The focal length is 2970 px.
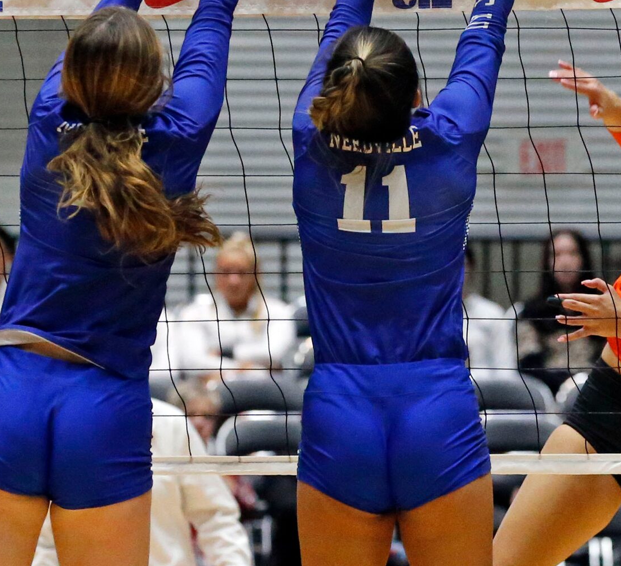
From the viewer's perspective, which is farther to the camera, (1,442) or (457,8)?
(457,8)

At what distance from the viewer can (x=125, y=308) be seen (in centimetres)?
690

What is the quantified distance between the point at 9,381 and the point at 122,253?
0.41 m

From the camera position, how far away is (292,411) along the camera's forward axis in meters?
14.1

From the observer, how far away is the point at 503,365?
1598 centimetres

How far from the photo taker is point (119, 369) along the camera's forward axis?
6.93 m

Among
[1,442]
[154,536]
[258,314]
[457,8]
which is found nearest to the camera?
[1,442]

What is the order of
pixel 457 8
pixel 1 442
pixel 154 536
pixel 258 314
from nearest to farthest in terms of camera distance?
pixel 1 442 < pixel 457 8 < pixel 154 536 < pixel 258 314

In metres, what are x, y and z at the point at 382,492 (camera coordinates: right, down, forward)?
(0.17, 0.49, 6.97)

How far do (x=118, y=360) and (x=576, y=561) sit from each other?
820 centimetres

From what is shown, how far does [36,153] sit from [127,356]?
20.5 inches

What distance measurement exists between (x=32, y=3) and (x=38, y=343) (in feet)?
6.24

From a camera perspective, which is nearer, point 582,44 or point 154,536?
point 154,536

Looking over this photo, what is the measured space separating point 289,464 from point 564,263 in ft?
21.9

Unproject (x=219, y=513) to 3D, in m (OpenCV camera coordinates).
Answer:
(-0.35, 0.88, 11.40)

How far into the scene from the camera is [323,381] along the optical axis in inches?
280

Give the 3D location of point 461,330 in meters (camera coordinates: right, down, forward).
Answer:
(0.38, 0.12, 7.42)

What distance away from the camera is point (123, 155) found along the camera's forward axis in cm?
662

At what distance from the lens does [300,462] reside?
7166 mm

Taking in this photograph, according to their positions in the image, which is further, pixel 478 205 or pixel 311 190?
pixel 478 205

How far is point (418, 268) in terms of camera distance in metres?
7.04

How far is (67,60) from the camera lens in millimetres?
6678

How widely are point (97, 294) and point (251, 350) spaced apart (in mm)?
9051
